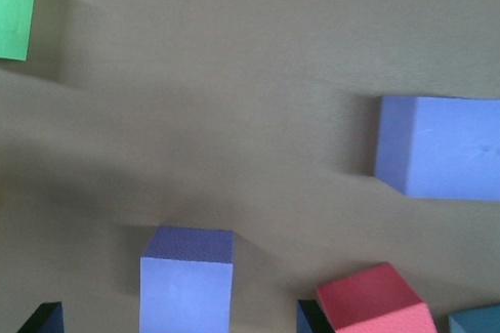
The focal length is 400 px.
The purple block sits 91 millimeters from the gripper's fingertips.
